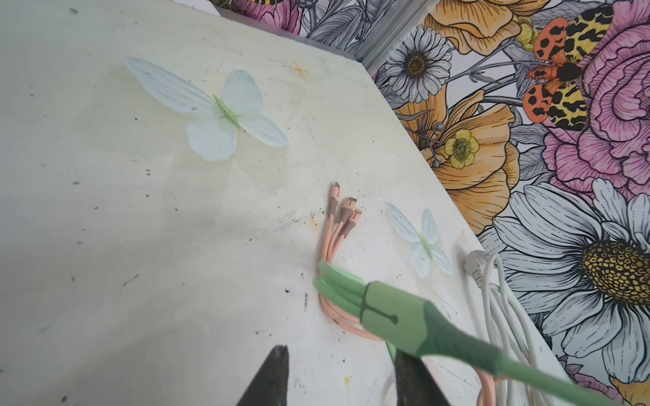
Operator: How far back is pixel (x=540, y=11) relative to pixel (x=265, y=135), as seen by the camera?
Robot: 16.0 cm
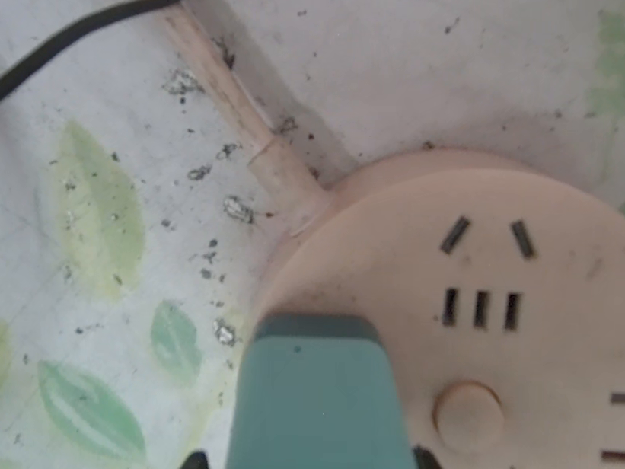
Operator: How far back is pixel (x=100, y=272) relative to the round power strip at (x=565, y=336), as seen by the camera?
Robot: 2.9 cm
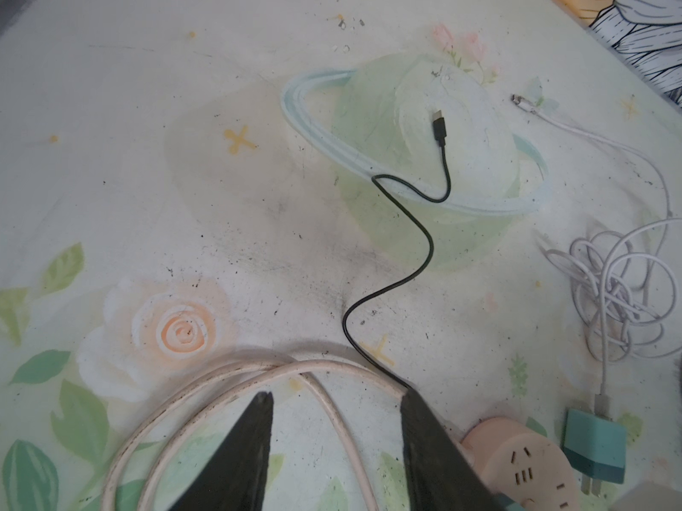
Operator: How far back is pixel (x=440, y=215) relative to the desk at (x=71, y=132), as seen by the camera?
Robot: 7.5 cm
